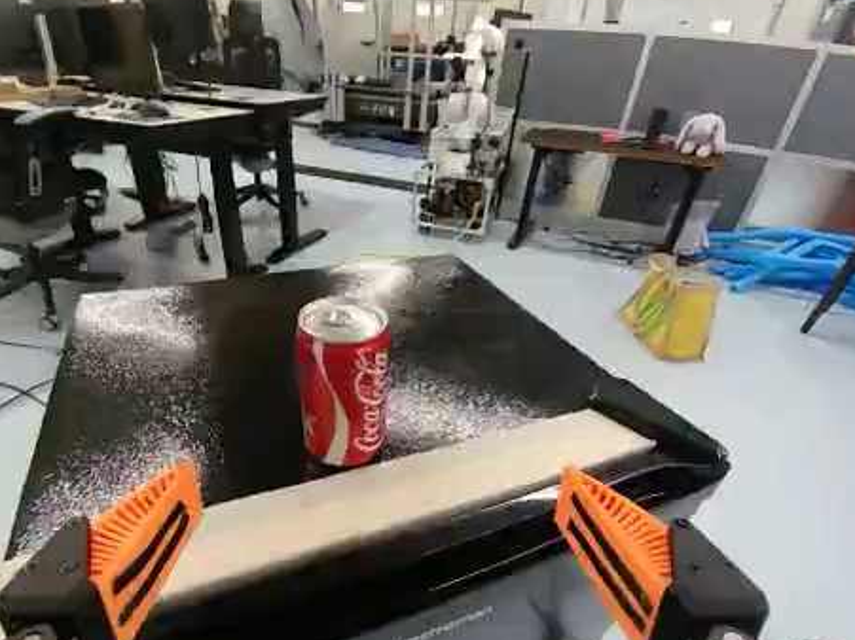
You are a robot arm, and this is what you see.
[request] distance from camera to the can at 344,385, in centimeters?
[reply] 27.4 cm
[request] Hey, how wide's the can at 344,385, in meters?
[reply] 0.059 m
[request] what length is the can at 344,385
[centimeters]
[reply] 11.7 cm
